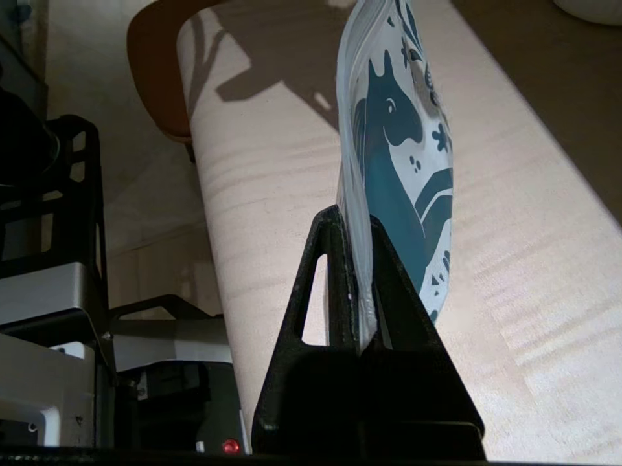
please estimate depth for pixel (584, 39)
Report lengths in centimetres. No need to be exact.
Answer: 28 centimetres
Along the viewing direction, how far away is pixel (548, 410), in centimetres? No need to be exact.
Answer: 18 centimetres
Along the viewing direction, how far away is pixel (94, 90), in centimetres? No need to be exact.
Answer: 147 centimetres
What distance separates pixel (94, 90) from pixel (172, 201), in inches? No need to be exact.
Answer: 24 inches
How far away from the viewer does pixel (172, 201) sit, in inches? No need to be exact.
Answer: 47 inches
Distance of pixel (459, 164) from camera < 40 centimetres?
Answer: yes
